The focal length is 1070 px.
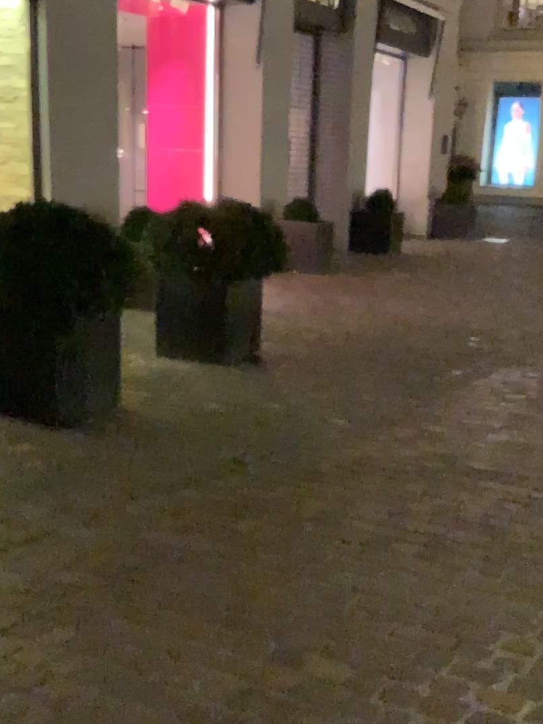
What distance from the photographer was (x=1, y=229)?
5036mm

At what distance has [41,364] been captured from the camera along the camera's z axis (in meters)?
4.93

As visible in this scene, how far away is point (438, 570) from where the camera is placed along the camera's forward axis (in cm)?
344

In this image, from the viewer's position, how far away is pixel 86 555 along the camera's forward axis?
11.6ft

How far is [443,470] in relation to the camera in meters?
4.46

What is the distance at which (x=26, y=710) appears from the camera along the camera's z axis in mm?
2562

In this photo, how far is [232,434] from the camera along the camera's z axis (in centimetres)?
496

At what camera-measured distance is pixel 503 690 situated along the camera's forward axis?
2.67 metres

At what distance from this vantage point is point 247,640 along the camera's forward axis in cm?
294

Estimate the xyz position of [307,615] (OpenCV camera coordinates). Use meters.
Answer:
(0.11, 0.74, 3.10)

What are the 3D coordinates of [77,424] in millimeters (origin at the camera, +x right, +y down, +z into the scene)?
(-899, 292, 4981)
